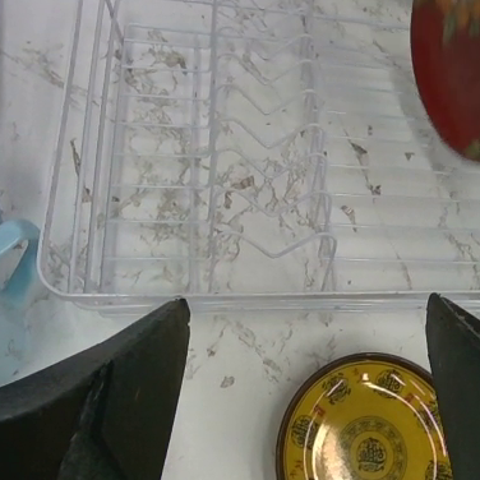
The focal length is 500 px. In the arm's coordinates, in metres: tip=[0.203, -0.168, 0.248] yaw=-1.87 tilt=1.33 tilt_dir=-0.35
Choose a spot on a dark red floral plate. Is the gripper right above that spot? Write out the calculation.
Dark red floral plate: pixel (474, 46)
Spot straight below the gripper: (234, 413)
Offset right in the image ≈ 0.132 m
Offset up in the image ≈ 0.222 m
Image right, in the arm's axes = (cos(yaw), sin(yaw)) = (cos(-1.87), sin(-1.87)) = (-0.295, -0.956)
Image up, in the arm's axes = (-sin(yaw), cos(yaw)) = (0.956, -0.295)
Move = offset right × image right + offset up × image up = 0.132 × (-0.295, -0.956) + 0.222 × (0.956, -0.295) = (0.173, -0.192) m
Goal = tip + move = (0.203, -0.168) + (0.173, -0.192) = (0.376, -0.360) m
Distance to move = √(0.173² + (-0.192)²) = 0.258 m
Lined up (within 0.02 m)? 0.258 ≥ 0.02, so no
